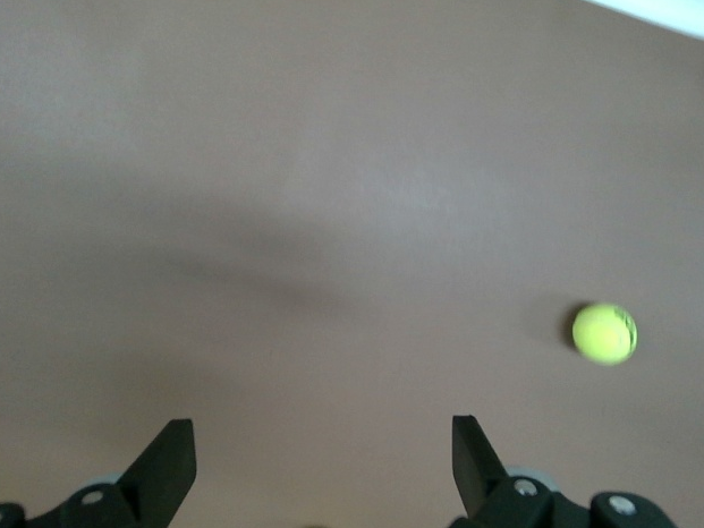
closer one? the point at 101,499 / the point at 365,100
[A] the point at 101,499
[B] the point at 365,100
A

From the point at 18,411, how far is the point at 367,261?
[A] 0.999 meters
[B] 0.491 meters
B

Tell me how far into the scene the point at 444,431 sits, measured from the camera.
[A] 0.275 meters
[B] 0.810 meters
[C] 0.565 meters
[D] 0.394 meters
C

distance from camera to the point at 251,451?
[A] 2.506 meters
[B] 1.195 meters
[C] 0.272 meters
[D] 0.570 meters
D

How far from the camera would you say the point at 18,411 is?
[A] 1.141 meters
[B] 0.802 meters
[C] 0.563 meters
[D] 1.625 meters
C

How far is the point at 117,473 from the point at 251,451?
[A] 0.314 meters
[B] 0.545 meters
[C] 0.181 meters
C

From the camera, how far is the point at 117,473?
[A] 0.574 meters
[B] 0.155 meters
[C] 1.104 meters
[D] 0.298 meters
A

